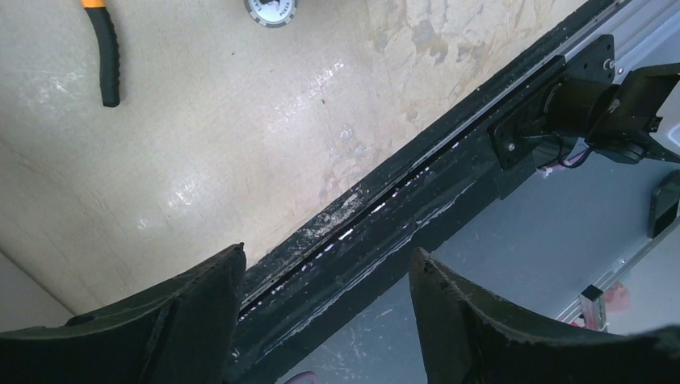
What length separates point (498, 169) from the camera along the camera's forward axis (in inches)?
16.97

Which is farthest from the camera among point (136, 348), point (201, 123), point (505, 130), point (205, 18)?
point (505, 130)

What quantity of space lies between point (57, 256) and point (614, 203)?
30.34 inches

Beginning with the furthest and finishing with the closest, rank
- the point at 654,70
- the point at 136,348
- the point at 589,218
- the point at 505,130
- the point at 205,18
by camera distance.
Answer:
the point at 589,218 > the point at 505,130 > the point at 654,70 > the point at 205,18 > the point at 136,348

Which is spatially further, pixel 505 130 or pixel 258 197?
pixel 505 130

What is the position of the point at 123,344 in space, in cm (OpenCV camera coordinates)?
(-4.0, 2.9, 6.5)

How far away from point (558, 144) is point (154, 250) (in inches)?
18.85

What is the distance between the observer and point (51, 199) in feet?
0.825

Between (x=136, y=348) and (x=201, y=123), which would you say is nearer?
(x=136, y=348)

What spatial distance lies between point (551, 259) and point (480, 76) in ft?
1.229

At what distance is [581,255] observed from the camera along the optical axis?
61.4cm

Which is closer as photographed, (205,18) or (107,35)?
(107,35)

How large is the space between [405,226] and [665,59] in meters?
0.465

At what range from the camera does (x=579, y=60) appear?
40.8cm

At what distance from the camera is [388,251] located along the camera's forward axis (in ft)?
1.339

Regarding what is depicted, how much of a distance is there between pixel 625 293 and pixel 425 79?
2.504 metres

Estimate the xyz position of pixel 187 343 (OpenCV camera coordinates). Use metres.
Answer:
(-0.040, 0.040, 0.091)

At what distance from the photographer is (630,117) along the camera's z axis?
313mm

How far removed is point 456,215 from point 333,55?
0.250 m

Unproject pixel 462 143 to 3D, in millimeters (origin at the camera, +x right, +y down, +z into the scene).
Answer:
(139, -55, 392)

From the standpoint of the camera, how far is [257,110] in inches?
11.31

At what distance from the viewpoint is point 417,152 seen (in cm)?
37.6

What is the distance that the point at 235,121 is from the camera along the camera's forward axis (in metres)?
0.284
